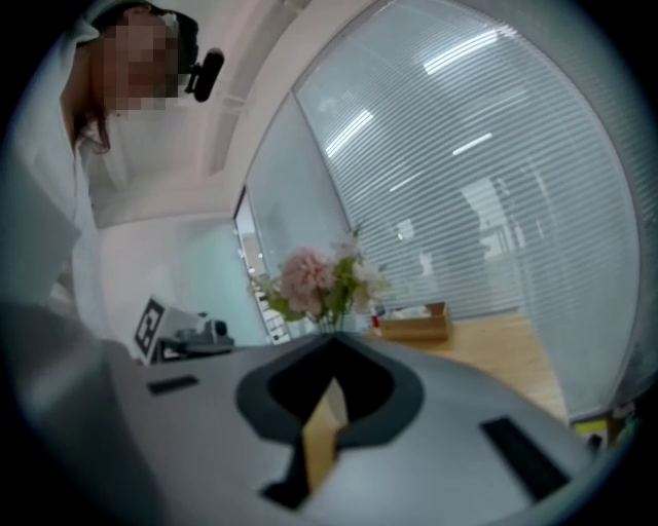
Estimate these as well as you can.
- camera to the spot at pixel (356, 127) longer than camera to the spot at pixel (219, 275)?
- No.
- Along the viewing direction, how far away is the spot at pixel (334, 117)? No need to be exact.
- It's 0.6 m away.
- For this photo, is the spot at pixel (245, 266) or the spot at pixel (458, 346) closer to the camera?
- I'd say the spot at pixel (458, 346).
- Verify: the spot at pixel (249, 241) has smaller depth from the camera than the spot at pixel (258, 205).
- No.
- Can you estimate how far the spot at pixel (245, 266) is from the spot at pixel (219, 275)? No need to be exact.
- Somewhere around 0.4 m.
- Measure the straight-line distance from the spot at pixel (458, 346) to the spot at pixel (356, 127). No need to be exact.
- Approximately 0.9 m.
